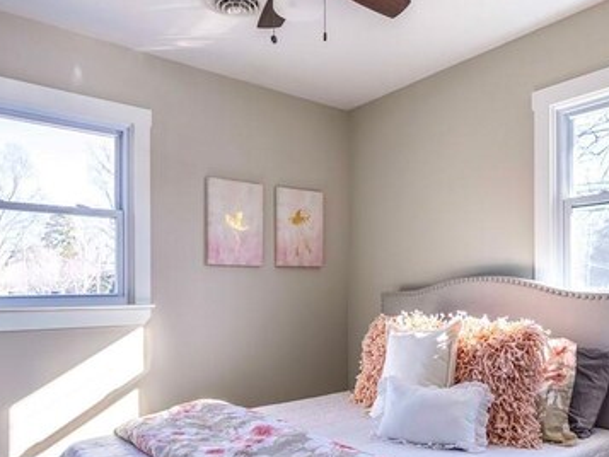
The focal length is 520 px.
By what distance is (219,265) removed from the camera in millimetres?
3303

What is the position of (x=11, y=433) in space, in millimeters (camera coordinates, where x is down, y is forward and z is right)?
(1027, 2544, -1452)

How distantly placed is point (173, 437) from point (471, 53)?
2.61 metres

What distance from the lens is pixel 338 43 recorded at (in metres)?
2.99

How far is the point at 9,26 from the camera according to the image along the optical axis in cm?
275

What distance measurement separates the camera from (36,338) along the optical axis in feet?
8.71

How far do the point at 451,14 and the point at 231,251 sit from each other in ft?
6.00

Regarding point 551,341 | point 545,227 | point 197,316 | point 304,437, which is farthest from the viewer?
point 197,316

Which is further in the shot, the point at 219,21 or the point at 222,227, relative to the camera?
the point at 222,227

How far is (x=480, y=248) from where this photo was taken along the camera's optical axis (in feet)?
9.86

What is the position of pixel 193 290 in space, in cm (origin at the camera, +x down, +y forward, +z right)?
(39, 319, -67)

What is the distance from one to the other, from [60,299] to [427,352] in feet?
6.36

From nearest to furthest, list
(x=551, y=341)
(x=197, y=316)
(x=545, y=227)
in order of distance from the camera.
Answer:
(x=551, y=341) < (x=545, y=227) < (x=197, y=316)

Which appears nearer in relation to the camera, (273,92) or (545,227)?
(545,227)

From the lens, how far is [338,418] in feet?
7.95

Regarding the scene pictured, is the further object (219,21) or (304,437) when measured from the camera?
(219,21)

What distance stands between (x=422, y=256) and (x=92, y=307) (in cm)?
200

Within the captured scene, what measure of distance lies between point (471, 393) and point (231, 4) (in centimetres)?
203

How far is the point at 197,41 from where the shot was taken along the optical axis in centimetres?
301

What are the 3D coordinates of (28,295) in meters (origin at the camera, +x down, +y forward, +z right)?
(0.36, 2.73, -1.42)

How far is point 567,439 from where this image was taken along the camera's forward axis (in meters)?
2.00

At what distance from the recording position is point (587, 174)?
8.64 ft

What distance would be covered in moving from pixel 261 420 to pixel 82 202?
167 cm
